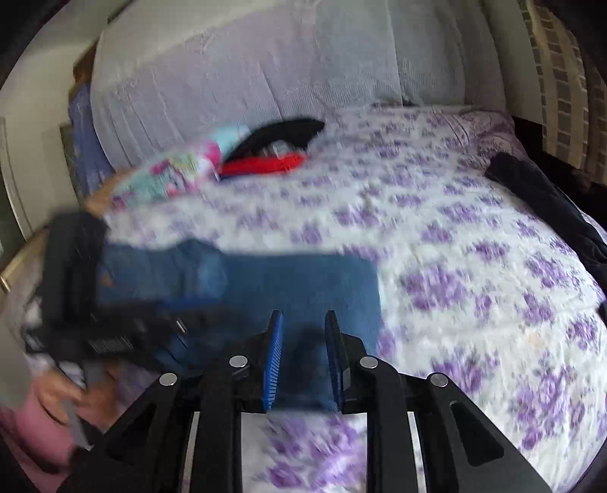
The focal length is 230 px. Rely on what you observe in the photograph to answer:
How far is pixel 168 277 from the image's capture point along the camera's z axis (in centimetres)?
24.3

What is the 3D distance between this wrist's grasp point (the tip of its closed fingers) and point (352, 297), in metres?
0.049

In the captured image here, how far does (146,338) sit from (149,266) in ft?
0.677

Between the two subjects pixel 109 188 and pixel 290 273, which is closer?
pixel 290 273

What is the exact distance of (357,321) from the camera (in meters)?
0.151

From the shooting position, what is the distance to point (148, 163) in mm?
637

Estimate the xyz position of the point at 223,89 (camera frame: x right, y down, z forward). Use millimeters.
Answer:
(-311, -651, 686)

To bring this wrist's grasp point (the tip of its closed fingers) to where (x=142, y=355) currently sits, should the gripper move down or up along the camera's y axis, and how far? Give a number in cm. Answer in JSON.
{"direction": "down", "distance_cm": 2.0}

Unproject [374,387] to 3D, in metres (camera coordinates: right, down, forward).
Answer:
(0.022, 0.041, 0.064)

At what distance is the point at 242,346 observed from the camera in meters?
0.087

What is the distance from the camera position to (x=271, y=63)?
61.4cm

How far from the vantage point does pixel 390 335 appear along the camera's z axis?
16.0 cm

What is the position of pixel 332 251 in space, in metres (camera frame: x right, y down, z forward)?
(0.031, -0.008, 0.258)

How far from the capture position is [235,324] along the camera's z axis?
16.7 cm

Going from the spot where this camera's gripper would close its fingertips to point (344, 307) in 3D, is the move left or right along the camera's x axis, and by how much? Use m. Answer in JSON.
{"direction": "right", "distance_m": 0.026}

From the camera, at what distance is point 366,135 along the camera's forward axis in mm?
596

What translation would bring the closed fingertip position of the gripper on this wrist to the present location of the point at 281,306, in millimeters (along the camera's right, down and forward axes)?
(-18, 0, 42)

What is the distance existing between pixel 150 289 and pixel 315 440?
24.2 centimetres

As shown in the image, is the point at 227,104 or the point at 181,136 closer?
the point at 227,104

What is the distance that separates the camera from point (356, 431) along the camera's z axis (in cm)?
10.9

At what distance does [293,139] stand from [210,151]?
0.828 feet

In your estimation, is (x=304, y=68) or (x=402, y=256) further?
(x=304, y=68)

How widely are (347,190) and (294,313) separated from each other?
28.9 centimetres

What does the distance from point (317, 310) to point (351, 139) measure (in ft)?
1.990

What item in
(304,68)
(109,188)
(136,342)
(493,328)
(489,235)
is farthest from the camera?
(109,188)

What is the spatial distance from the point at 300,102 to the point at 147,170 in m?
0.561

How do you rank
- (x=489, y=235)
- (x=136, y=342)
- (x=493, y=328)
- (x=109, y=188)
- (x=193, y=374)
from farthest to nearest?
(x=109, y=188), (x=489, y=235), (x=493, y=328), (x=136, y=342), (x=193, y=374)
